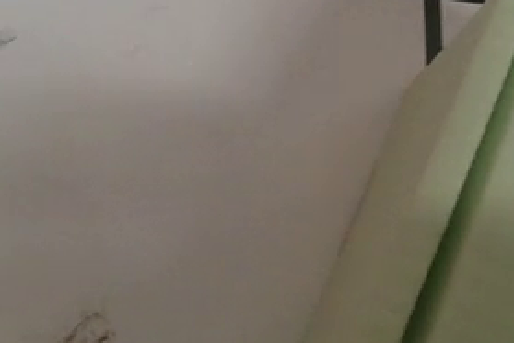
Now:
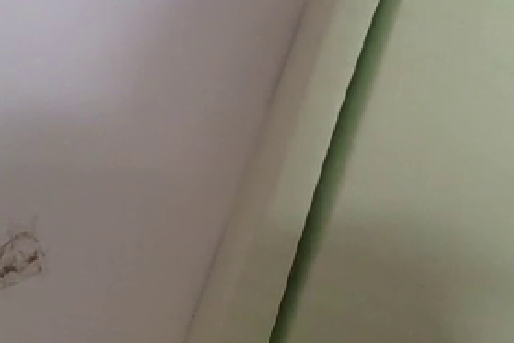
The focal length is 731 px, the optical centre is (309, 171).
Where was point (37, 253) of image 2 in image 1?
[108, 333]
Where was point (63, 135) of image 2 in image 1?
[132, 216]
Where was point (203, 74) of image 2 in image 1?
[266, 151]
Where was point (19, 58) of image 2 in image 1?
[90, 141]
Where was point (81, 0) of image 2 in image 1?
[149, 82]
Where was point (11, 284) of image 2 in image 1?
out of view
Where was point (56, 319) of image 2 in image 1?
out of view
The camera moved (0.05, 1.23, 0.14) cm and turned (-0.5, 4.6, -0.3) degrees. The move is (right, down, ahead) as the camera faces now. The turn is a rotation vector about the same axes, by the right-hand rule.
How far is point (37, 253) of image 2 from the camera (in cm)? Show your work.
Same point in image 1: (108, 333)
Lens distortion: small
With the camera's turn undone = (108, 333) rotated by (0.5, -4.6, 0.3) degrees = (43, 329)
Shift in y = 329 - 253 = 76 px
Pixels from centre = 329 - 171 = 158 px
Depth = (focal length · move down - pixels from centre · move ahead) / shift = (731 · 1.23 - 158 · 0.14) / 76 = (899.13 - 22.12) / 76 = 877.01 / 76 = 11.5 cm
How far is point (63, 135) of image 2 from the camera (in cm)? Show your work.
Same point in image 1: (132, 216)
Lens distortion: small
With the camera's turn undone = (132, 216) rotated by (0.5, -4.6, 0.3) degrees = (68, 209)
Shift in y = 209 - 135 = 74 px
Pixels from centre = 209 - 171 = 38 px
Depth = (focal length · move down - pixels from centre · move ahead) / shift = (731 · 1.23 - 38 · 0.14) / 74 = (899.13 - 5.32) / 74 = 893.81 / 74 = 12.1 cm
